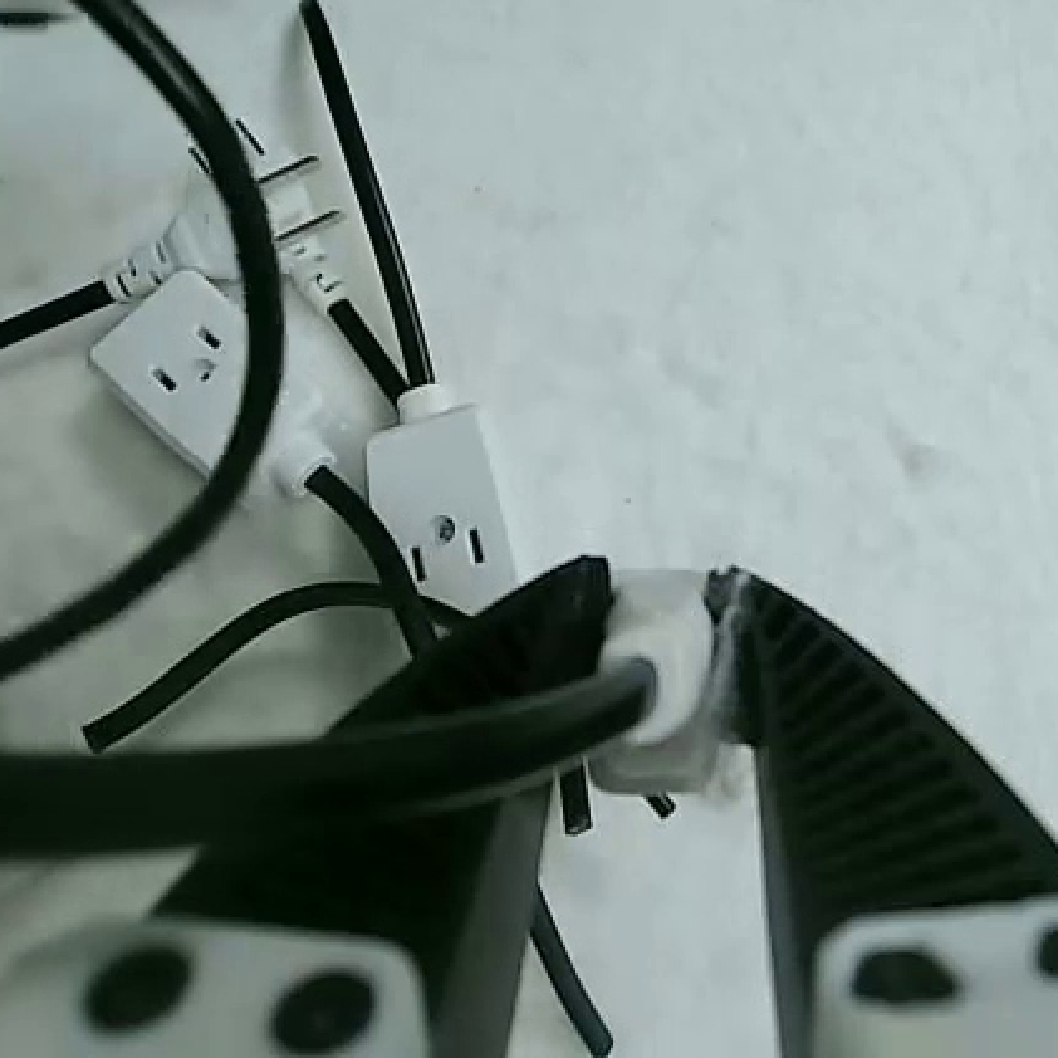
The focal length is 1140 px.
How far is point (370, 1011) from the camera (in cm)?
7.0
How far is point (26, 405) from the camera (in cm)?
25.2
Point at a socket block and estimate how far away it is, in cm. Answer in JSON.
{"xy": [443, 511], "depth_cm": 22.0}
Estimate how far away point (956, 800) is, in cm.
9.7
